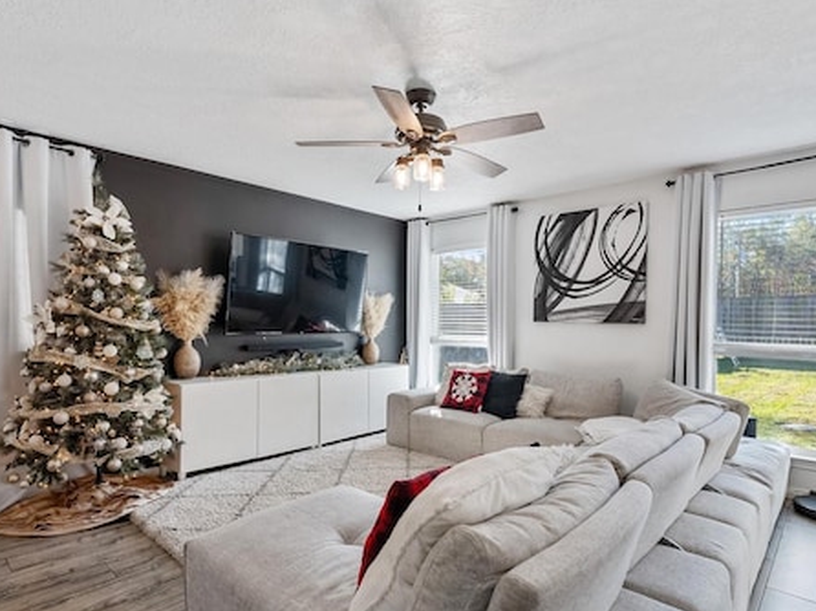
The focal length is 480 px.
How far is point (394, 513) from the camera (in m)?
1.289
